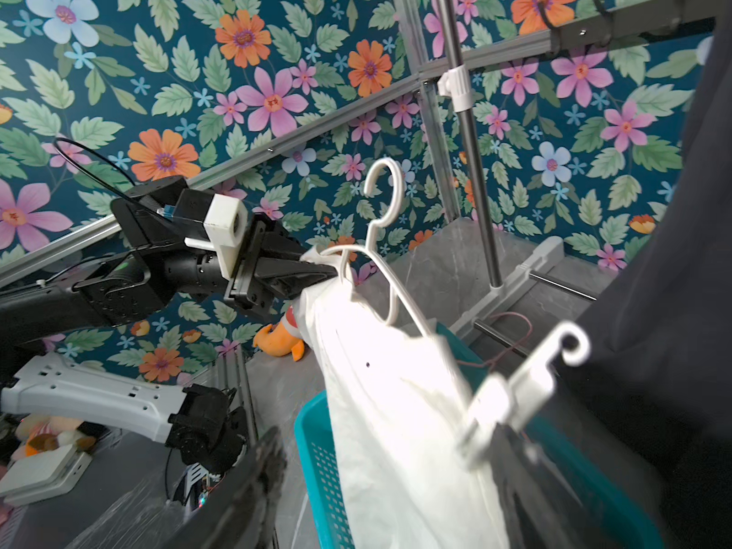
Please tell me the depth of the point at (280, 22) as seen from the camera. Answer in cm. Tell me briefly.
About 65.1cm from the camera.
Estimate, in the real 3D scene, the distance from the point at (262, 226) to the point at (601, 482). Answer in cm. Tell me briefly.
Roughly 39.9cm in a straight line.
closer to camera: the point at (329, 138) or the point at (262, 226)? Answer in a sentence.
That's the point at (262, 226).
